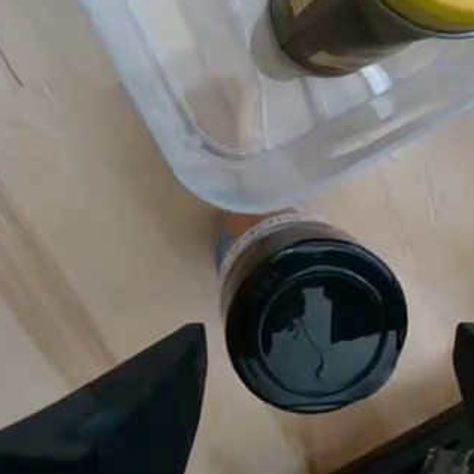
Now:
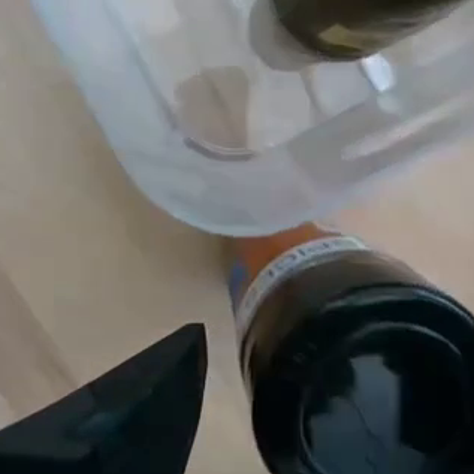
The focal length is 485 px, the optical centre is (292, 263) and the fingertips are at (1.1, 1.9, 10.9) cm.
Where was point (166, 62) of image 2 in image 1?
[182, 77]
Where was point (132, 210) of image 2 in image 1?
[155, 200]
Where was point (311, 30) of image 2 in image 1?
[303, 55]
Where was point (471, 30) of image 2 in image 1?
[440, 49]
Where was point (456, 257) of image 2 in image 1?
[428, 243]
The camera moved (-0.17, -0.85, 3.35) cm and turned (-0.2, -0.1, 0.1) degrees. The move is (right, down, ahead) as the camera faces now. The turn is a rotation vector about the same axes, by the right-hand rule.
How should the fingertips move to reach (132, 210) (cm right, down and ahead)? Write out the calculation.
Match in image 1: (155, 200)
Lens distortion: small
Corrected for the turn = (155, 200) rotated by (0.2, 0.1, -0.1) degrees = (156, 199)
Parallax in x = 156 - 132 = 24 px
Pixels from centre = 156 - 292 = -136 px
Depth = (focal length * move right - pixels from centre * move ahead) / parallax = (485 * (-0.17) - (-136) * 3.35) / 24 = (-82.45 - (-455.6)) / 24 = 373.15 / 24 = 15.5 cm
Right of the camera = (x - centre x) * depth / focal length = (132 - 292) * 15.5 / 485 = -5.1 cm
Down from the camera = (y - centre y) * depth / focal length = (210 - 263) * 15.5 / 485 = -1.7 cm
From the fingertips = (right, down, depth) - fingertips = (-5.1, -1.7, 15.5) - (1.1, 1.9, 10.9) = (-6.2, -3.6, 4.6) cm
Between the fingers? no
